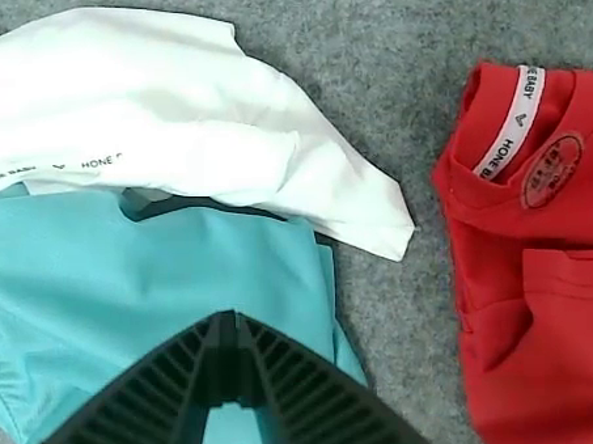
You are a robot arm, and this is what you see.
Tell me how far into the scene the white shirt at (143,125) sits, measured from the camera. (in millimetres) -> Roughly 220 millimetres from the viewpoint.
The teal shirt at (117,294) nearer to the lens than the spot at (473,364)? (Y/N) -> Y.
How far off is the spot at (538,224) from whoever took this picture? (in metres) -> Its depth is about 0.257 metres.
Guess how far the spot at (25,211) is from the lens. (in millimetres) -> Approximately 206 millimetres.
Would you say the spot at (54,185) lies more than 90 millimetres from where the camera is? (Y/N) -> Y.
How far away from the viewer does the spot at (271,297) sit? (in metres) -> It's roughly 0.235 metres from the lens.
